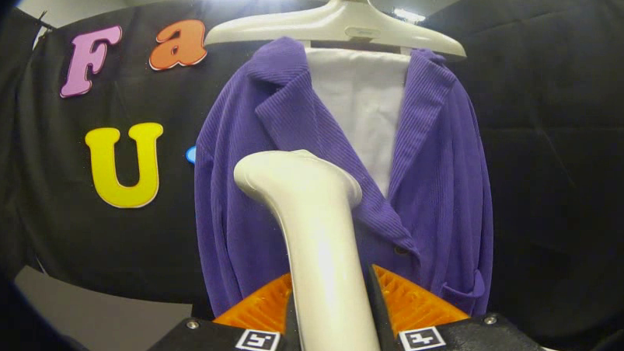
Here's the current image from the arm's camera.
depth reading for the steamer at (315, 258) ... 4.6 inches
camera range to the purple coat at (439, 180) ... 11.1 inches
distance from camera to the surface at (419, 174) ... 10.8 inches
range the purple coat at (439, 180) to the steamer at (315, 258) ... 9.0 inches
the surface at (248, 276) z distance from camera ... 9.9 inches
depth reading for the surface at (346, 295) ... 4.0 inches
